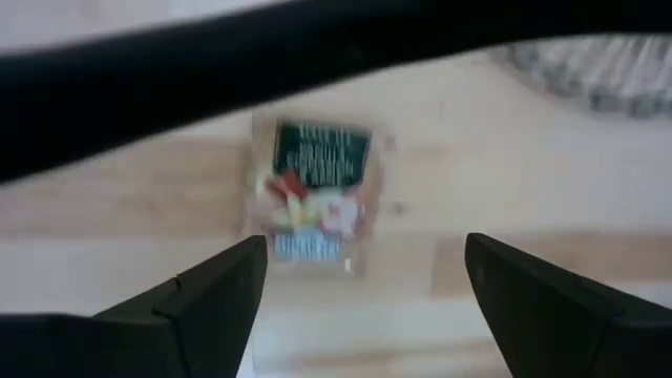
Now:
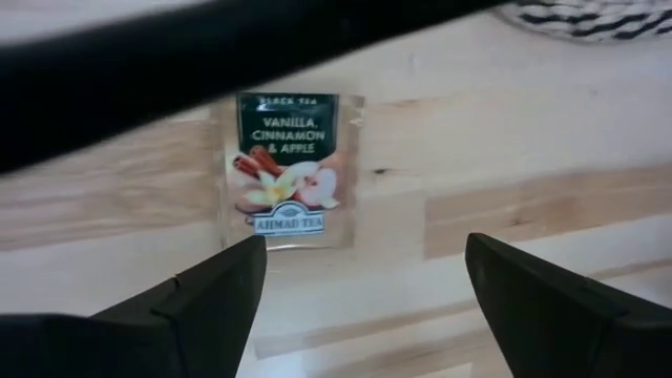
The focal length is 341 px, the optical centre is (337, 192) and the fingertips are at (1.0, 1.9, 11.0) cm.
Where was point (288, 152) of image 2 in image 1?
[317, 179]
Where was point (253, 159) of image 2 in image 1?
[283, 182]
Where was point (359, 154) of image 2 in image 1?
[382, 190]
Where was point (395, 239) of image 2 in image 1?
[403, 274]
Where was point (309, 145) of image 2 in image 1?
[337, 175]
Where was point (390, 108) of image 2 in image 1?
[416, 151]
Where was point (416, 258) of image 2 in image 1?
[422, 295]
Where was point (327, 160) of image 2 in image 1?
[352, 191]
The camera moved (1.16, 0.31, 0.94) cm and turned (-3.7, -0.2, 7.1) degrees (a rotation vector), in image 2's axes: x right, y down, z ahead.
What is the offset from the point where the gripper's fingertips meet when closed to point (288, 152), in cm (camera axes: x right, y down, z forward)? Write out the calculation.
Same point in image 1: (317, 179)
Lens distortion: small
With the camera's turn undone = (317, 179) rotated by (3.7, 0.2, -7.1) degrees = (315, 159)
Parallax in x = 315 - 288 = 27 px
Pixels from centre = 315 - 337 = -22 px
Depth = (focal length * move right - pixels from centre * move ahead) / parallax = (341 * 1.16 - (-22) * 0.94) / 27 = (395.56 - (-20.68)) / 27 = 416.24 / 27 = 15.4 cm
Right of the camera = (x - centre x) * depth / focal length = (288 - 337) * 15.4 / 341 = -2.2 cm
Down from the camera = (y - centre y) * depth / focal length = (152 - 192) * 15.4 / 341 = -1.8 cm
From the fingertips = (right, down, depth) - fingertips = (-2.2, -1.8, 15.4) - (1.0, 1.9, 11.0) = (-3.2, -3.7, 4.4) cm
If I closed now, would that point be between the fingertips? no
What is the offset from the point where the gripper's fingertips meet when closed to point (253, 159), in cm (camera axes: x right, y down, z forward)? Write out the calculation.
Same point in image 1: (283, 182)
Lens distortion: small
With the camera's turn undone = (283, 182) rotated by (3.7, 0.2, -7.1) degrees = (282, 167)
Parallax in x = 282 - 253 = 29 px
Pixels from centre = 282 - 337 = -55 px
Depth = (focal length * move right - pixels from centre * move ahead) / parallax = (341 * 1.16 - (-55) * 0.94) / 29 = (395.56 - (-51.7)) / 29 = 447.26 / 29 = 15.4 cm
Right of the camera = (x - centre x) * depth / focal length = (253 - 337) * 15.4 / 341 = -3.8 cm
Down from the camera = (y - centre y) * depth / focal length = (159 - 192) * 15.4 / 341 = -1.5 cm
From the fingertips = (right, down, depth) - fingertips = (-3.8, -1.5, 15.4) - (1.0, 1.9, 11.0) = (-4.8, -3.4, 4.4) cm
If I closed now, would that point be between the fingertips? no
